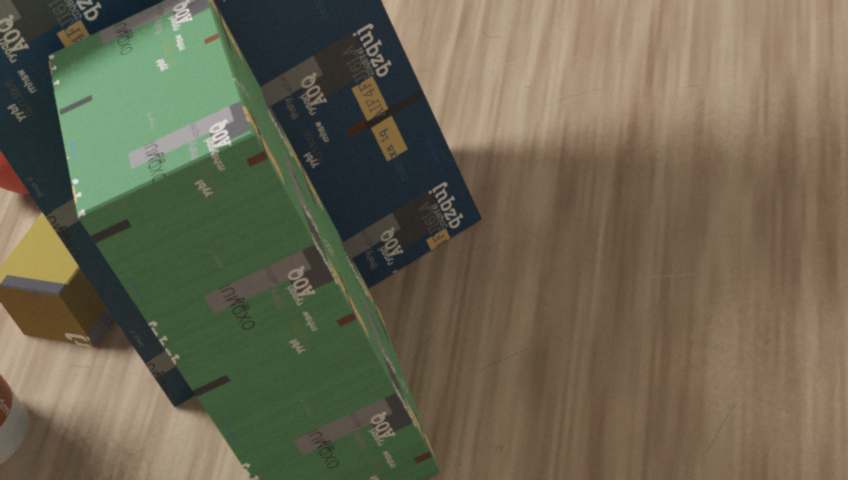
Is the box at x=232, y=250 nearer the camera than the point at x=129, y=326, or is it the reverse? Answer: the box at x=232, y=250
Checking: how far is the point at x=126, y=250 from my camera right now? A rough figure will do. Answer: about 604 mm
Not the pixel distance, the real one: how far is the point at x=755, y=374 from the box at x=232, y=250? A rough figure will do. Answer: about 203 mm
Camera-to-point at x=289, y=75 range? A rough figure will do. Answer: about 719 mm
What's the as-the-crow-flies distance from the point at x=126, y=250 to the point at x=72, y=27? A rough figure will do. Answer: about 108 mm
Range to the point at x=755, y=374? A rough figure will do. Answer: about 684 mm
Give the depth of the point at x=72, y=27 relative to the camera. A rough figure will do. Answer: about 670 mm
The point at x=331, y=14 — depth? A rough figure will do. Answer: about 712 mm
